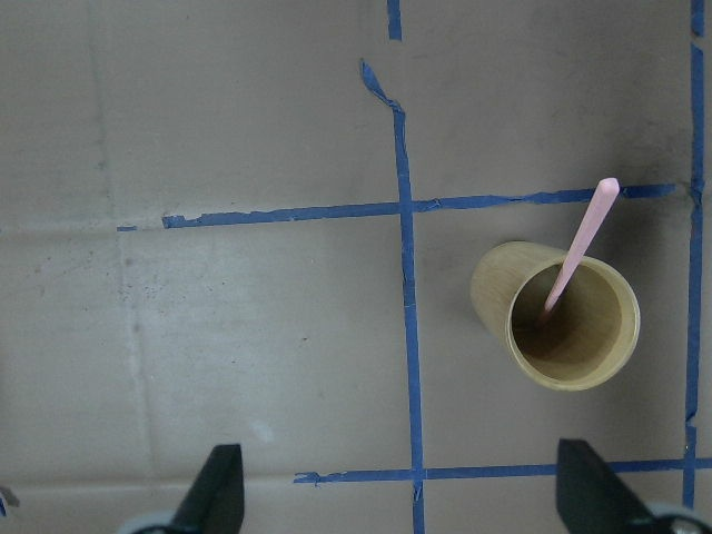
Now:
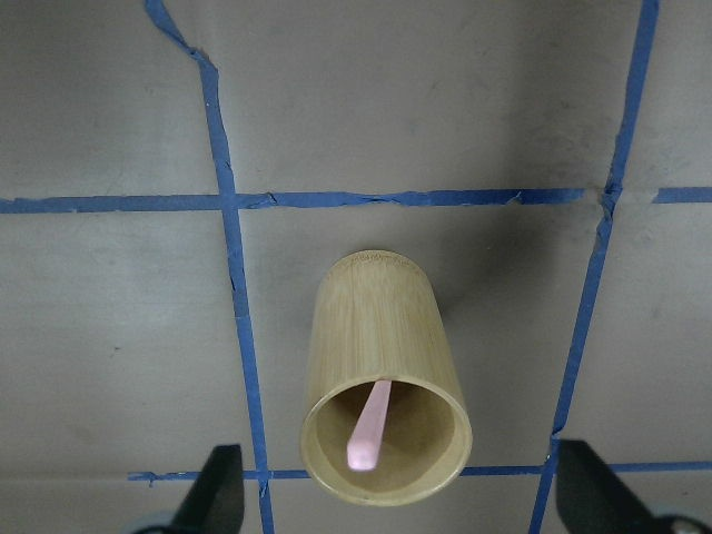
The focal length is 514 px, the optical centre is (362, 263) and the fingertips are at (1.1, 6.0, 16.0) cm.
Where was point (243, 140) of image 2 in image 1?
[419, 161]
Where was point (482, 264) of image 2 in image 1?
[604, 247]
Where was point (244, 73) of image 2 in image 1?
[422, 115]
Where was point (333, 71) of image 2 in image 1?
[483, 109]
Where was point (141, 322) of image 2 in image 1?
[328, 313]
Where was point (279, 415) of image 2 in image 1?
[436, 405]
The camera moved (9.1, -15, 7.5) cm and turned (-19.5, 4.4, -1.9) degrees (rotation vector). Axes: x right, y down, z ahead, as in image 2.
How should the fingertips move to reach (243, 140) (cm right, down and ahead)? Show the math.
Same point in image 1: (419, 161)
Lens distortion: small
Without the rotation = (419, 161) rotated by (19.5, -4.4, 1.9) degrees = (391, -39)
Disparity in y = -39 − 140 = -179 px
Pixels from centre = -39 − 263 = -302 px
Depth = (focal length × move down − pixels from centre × move ahead) ÷ disparity = (514 × (-15) − (-302) × 7.5) ÷ (-179) = (-7710 − (-2265)) ÷ (-179) = -5445 ÷ (-179) = 30.4 cm
Right of the camera = (x − centre x) × depth ÷ focal length = (243 − 362) × 30.4 ÷ 514 = -7.0 cm
Down from the camera = (y − centre y) × depth ÷ focal length = (140 − 263) × 30.4 ÷ 514 = -7.3 cm
Offset = (right, down, depth) − fingertips = (-7.0, -7.3, 30.4) − (1.1, 6.0, 16.0) = (-8.1, -13.3, 14.4) cm
Between the fingers? no
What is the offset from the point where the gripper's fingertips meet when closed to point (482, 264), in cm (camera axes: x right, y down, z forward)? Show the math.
Same point in image 1: (604, 247)
Lens distortion: small
Without the rotation = (604, 247) rotated by (19.5, -4.4, 1.9) degrees = (575, 75)
Disparity in y = 75 − 264 = -189 px
Pixels from centre = 75 − 263 = -188 px
Depth = (focal length × move down − pixels from centre × move ahead) ÷ disparity = (514 × (-15) − (-188) × 7.5) ÷ (-189) = (-7710 − (-1410)) ÷ (-189) = -6300 ÷ (-189) = 33.3 cm
Right of the camera = (x − centre x) × depth ÷ focal length = (482 − 362) × 33.3 ÷ 514 = 7.8 cm
Down from the camera = (y − centre y) × depth ÷ focal length = (264 − 263) × 33.3 ÷ 514 = 0.1 cm
Offset = (right, down, depth) − fingertips = (7.8, 0.1, 33.3) − (1.1, 6.0, 16.0) = (6.7, -5.9, 17.3) cm
Between the fingers? no
